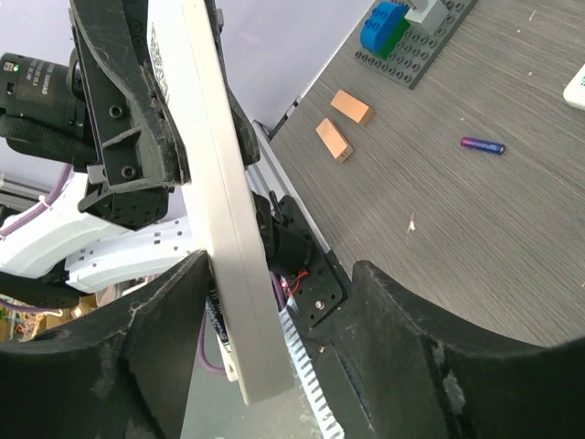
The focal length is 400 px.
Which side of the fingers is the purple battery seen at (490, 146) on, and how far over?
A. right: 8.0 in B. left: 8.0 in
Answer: A.
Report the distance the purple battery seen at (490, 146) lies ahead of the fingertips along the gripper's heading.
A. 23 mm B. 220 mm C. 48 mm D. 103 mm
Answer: B.
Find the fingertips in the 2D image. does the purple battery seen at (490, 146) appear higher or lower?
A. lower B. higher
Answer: B.
